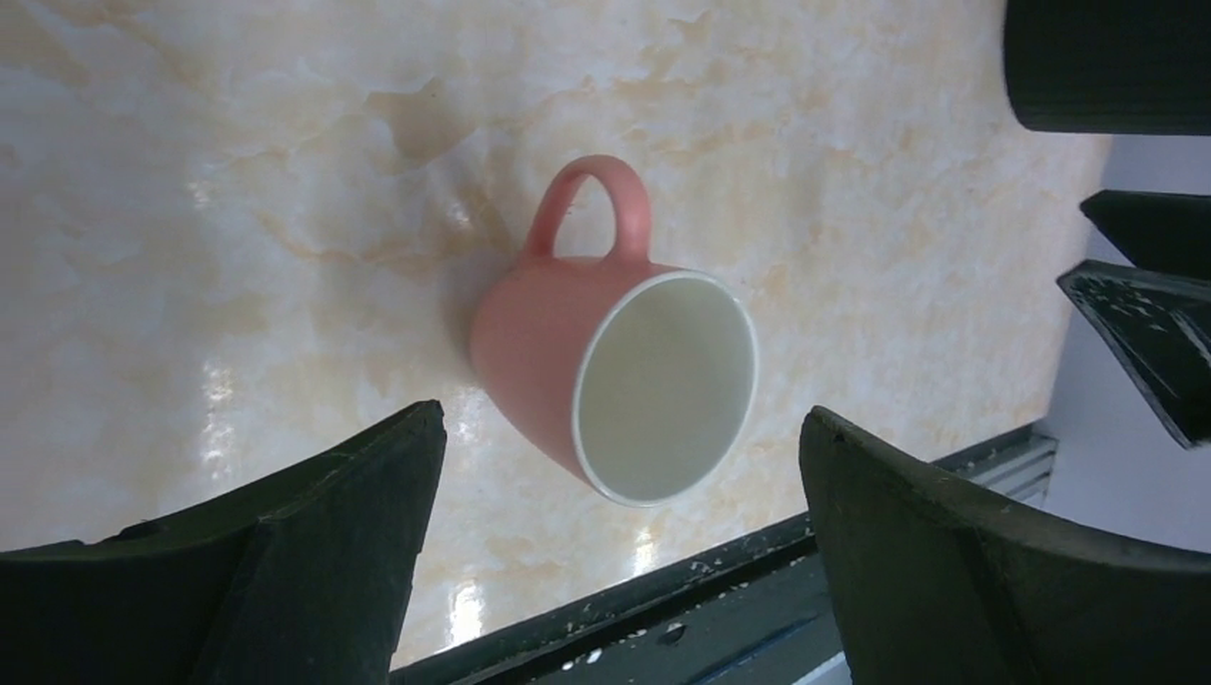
- object width the mug: 83 mm
- the mug observed depth: 245 mm
